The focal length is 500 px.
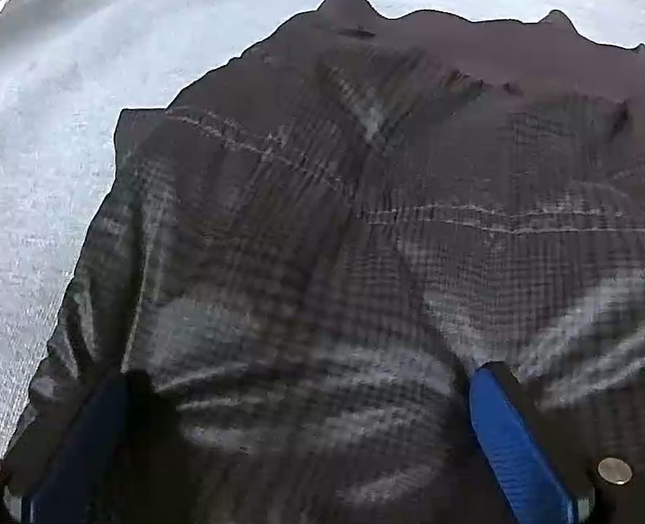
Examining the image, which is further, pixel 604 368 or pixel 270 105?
pixel 270 105

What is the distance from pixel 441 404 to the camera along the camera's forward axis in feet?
0.348

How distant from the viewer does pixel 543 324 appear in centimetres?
11.6

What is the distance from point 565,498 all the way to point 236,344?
7.3 centimetres

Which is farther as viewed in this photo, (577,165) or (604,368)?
(577,165)

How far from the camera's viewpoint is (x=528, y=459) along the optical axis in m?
0.081

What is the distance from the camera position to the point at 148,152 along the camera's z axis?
13.5 centimetres

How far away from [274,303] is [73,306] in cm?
5.2

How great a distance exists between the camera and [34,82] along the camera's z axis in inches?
9.27

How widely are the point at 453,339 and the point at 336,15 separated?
18.5 centimetres

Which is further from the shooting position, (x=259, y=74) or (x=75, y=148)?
(x=75, y=148)

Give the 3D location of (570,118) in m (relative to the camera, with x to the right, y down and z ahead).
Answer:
(0.102, -0.057, 0.180)

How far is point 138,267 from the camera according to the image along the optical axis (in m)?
0.118

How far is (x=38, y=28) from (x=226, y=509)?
0.362 meters

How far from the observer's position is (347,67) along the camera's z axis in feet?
0.593

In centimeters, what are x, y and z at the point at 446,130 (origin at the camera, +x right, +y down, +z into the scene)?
(4.4, -4.6, 16.9)

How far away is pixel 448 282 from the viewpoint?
12.5 centimetres

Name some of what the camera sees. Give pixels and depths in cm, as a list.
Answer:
- dark grey quilted jacket (456, 246): 13.2 cm
